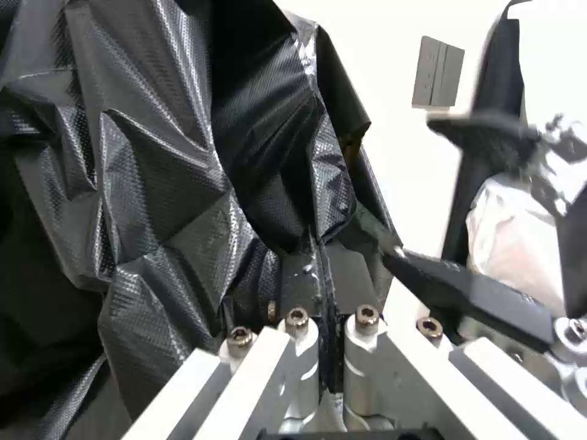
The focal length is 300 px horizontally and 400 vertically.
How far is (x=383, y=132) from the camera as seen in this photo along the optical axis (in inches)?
20.94

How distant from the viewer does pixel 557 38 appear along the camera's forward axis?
0.673m

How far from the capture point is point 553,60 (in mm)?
674

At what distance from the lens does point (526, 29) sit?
2.147 feet

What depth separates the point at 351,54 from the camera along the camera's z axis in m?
0.437

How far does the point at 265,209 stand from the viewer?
129mm

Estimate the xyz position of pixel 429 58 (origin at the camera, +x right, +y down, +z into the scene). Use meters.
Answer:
(0.254, -0.233, 0.560)

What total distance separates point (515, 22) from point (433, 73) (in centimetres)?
25.6

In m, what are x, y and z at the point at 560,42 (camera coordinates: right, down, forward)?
(0.602, -0.308, 0.675)

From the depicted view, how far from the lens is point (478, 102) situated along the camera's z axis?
705mm

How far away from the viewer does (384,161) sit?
21.87 inches

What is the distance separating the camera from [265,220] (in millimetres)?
128

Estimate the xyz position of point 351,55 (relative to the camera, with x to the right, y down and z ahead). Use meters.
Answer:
(0.084, -0.185, 0.437)

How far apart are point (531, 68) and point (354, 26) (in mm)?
501
